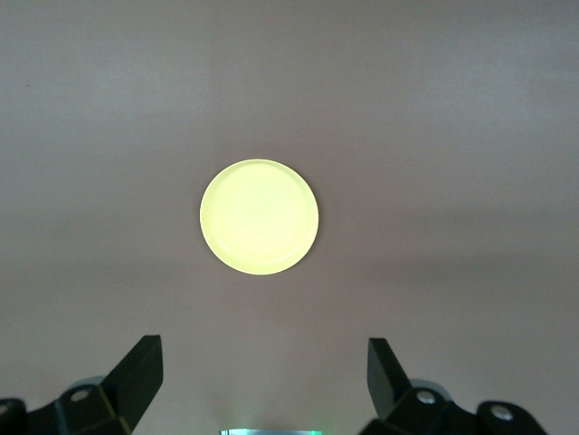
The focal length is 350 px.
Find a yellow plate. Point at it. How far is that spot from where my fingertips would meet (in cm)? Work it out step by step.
Where the fingertips would meet: pixel (268, 346), depth ≈ 16.4 cm
Yellow plate: pixel (259, 217), depth ≈ 56.2 cm
Forward = object depth - fingertip depth = 56.2 - 16.4 = 39.8 cm
Right of the fingertips ≈ -4.1 cm
Down from the fingertips ≈ -6.1 cm
Straight-line distance = √(forward² + right² + down²) = √(39.8² + (-4.1)² + (-6.1)²) = 40.5 cm
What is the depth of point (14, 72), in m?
0.523
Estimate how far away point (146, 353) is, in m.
0.133
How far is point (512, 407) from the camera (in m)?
0.097
